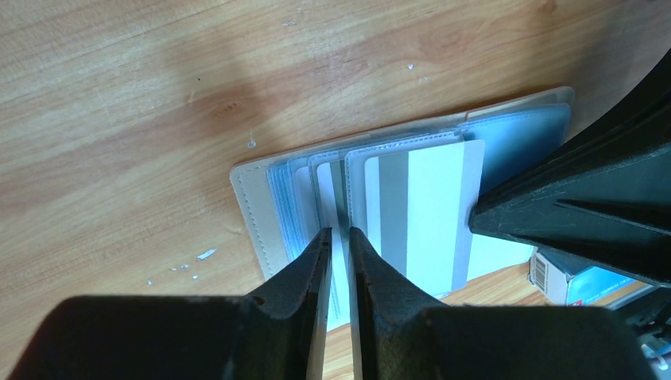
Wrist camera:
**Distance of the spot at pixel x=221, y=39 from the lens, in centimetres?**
11

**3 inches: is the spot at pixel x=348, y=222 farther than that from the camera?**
yes

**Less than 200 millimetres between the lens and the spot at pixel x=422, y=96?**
yes

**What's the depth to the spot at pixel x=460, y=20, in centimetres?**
13

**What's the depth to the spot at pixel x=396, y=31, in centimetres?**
13

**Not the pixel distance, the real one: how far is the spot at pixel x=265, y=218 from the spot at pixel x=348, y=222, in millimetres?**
36

